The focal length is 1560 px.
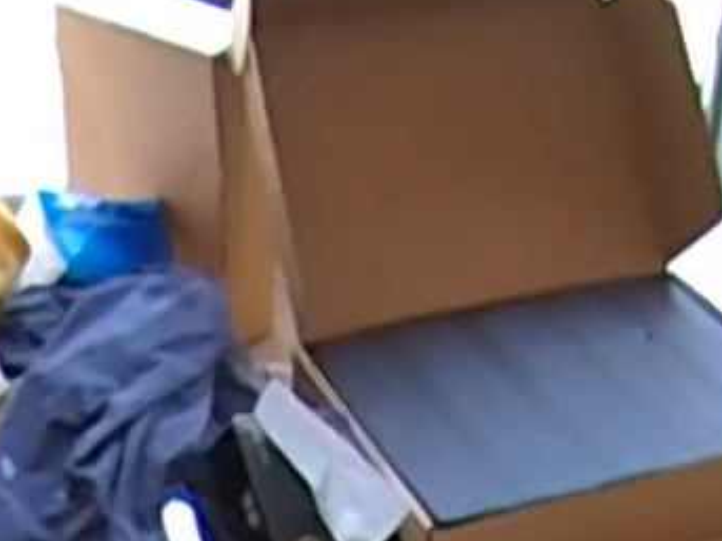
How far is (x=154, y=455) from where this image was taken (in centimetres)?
101.3

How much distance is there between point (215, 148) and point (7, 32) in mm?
398

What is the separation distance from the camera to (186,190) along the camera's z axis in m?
1.317

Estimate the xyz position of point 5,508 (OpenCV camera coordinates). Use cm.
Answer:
(-23.0, 15.5, 102.1)

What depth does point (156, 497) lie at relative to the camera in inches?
39.61

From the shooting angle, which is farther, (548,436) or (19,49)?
(19,49)

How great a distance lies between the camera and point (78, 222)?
1252 mm

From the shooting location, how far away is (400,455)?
3.578 ft

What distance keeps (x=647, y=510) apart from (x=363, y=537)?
209 millimetres

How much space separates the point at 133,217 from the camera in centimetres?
131.2

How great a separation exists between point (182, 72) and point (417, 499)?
416mm

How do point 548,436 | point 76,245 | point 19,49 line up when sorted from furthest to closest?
1. point 19,49
2. point 76,245
3. point 548,436

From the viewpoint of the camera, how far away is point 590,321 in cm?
126.1

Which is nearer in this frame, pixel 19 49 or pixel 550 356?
pixel 550 356

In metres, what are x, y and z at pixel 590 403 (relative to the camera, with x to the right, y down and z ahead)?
(0.169, 0.098, 1.142)

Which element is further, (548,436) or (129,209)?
(129,209)

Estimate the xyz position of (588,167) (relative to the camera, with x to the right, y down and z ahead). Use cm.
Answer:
(20.5, -9.3, 140.4)

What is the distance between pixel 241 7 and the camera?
3.977 ft

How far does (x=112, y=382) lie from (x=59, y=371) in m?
0.038

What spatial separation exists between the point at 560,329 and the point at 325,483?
0.935 ft

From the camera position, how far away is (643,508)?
107.7 cm

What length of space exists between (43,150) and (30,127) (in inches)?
1.27

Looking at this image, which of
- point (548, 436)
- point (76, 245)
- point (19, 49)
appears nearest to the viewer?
point (548, 436)
